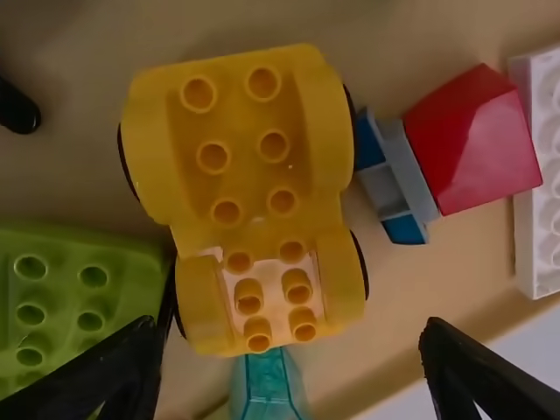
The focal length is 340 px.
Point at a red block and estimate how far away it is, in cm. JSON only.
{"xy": [467, 130], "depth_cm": 9.7}
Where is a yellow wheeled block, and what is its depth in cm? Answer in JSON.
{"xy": [238, 142], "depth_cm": 9.0}
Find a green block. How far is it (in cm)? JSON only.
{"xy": [74, 284], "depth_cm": 10.1}
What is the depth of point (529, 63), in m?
0.108
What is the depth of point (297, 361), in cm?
15.0
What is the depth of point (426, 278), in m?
0.143
